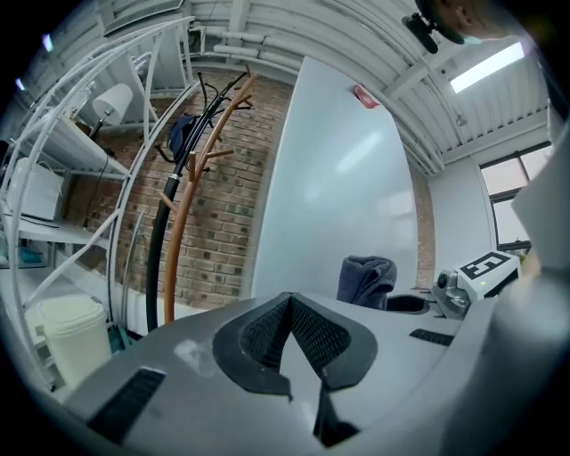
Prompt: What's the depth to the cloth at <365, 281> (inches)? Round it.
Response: I'd estimate 5 inches.

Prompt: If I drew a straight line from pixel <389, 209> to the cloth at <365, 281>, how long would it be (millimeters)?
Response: 270 millimeters or so.

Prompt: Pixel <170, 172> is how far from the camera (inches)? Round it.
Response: Estimated at 26 inches.

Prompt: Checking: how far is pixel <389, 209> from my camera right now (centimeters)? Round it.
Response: That's 29 centimeters.

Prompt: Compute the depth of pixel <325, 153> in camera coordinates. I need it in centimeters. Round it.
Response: It's roughly 24 centimeters from the lens.

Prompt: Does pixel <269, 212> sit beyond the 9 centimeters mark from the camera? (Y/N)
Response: Y

